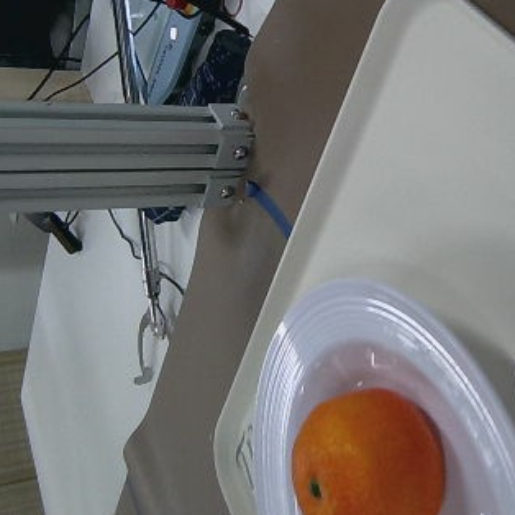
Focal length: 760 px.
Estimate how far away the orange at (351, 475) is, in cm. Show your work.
Actual size ≈ 6.7 cm
Edges: (296, 489), (442, 452)
Size in the image = √((442 − 296)² + (489 − 452)²) = 151 px
Distance = focal length × actual size / size in the image = 760 × 6.7 / 151 = 33.7 cm
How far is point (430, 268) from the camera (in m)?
0.357
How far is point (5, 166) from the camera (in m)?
0.425
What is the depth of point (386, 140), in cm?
38.4
